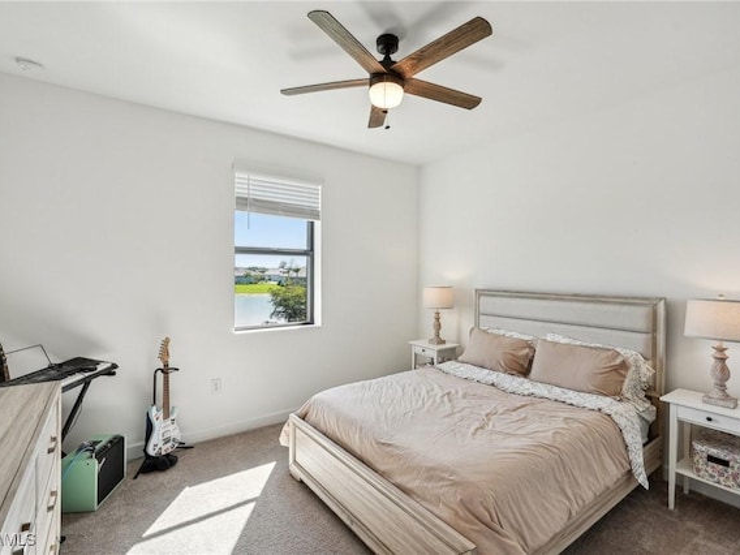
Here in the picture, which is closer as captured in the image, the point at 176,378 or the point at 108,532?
the point at 108,532

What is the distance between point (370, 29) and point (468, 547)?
239 centimetres

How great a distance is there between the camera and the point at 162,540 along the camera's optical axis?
78.7 inches

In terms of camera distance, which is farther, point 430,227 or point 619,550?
point 430,227

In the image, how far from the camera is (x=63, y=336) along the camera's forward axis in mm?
2574

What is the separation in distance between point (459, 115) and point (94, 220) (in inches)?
114

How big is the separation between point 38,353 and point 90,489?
99 cm

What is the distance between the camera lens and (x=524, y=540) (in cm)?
154

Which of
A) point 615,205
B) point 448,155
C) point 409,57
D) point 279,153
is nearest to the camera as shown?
point 409,57

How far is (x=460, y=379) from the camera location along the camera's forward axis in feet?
9.90

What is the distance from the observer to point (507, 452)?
70.5 inches

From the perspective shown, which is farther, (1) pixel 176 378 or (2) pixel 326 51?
(1) pixel 176 378

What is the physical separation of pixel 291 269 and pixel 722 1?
3393mm

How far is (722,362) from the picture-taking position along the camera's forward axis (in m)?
2.31

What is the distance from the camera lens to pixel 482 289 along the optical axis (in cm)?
384

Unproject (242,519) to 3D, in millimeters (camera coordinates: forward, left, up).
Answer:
(2176, 735, -1393)

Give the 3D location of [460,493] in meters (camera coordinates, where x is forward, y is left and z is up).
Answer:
(1.55, -0.37, -0.87)

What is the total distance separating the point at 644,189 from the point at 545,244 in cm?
82

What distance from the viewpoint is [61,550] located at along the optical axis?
6.21ft

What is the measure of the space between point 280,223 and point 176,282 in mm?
1121

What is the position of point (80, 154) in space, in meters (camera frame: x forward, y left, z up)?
(2.64, 2.05, 0.87)

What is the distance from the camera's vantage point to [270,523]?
7.04ft

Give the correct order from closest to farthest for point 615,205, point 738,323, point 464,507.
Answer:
point 464,507
point 738,323
point 615,205
